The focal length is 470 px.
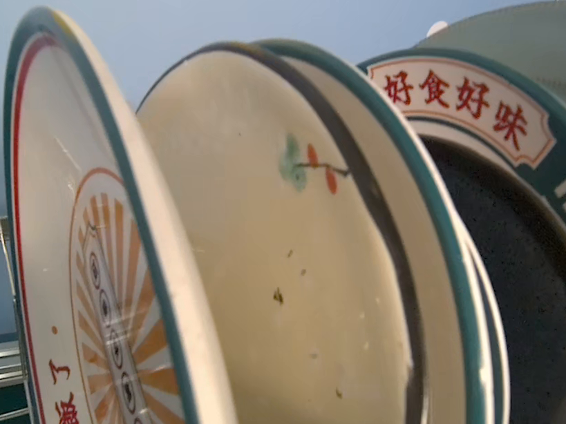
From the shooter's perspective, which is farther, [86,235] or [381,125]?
[86,235]

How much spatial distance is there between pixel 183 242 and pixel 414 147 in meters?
0.06

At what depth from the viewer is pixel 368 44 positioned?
0.48 metres

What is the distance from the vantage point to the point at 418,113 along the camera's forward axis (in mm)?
211

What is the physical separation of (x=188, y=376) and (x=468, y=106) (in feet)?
0.54

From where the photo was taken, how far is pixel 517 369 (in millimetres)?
133

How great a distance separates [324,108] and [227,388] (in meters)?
0.07

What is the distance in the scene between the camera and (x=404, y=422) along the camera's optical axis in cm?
9.3

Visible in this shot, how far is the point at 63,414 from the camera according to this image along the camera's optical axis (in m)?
0.19

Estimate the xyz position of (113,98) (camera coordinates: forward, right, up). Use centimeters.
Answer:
(8.0, -3.0, 1.8)

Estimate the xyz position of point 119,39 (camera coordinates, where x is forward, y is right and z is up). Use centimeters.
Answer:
(36.5, -13.1, 12.7)

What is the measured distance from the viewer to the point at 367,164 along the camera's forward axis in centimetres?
10.6

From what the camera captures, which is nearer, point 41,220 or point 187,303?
point 187,303

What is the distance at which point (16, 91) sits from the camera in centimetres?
15.8

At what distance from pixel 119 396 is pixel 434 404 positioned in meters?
0.11

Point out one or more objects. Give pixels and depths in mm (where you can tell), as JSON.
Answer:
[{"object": "sunburst plate", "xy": [109, 328], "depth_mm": 154}, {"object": "floral plate", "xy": [278, 297]}]

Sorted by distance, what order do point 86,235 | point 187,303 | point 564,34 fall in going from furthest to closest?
1. point 564,34
2. point 86,235
3. point 187,303

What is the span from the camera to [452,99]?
0.20 metres
